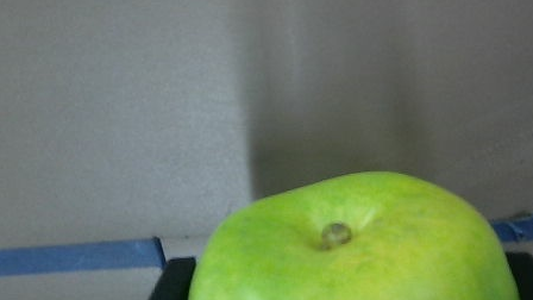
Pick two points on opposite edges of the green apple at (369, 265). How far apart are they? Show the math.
Physical size ≈ 7.3 cm
Edge pixels: (198, 265), (507, 265)
Apparent size = 507 − 198 = 309 px
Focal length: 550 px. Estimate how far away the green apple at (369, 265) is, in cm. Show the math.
Distance = focal length × physical size ÷ apparent size = 550 × 7.3 ÷ 309 = 13.0 cm
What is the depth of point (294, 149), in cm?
17.1
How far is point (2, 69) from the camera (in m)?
0.18
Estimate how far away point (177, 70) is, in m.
0.17
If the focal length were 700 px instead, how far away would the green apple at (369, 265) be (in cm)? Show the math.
Distance = focal length × physical size ÷ apparent size = 700 × 7.3 ÷ 309 = 16.5 cm
